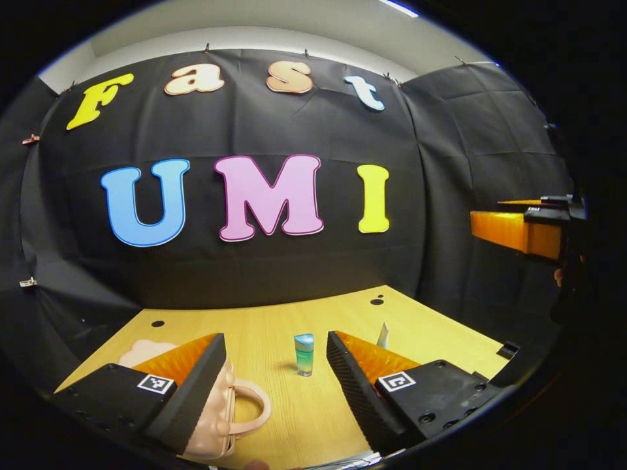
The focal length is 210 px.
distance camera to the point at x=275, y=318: 26.7 inches
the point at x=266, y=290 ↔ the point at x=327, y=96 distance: 37.6 inches
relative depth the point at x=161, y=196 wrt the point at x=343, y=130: -8.9 inches
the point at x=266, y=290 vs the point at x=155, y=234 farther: the point at x=266, y=290
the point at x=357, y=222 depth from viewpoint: 32.7 inches
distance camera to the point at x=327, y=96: 29.1 inches
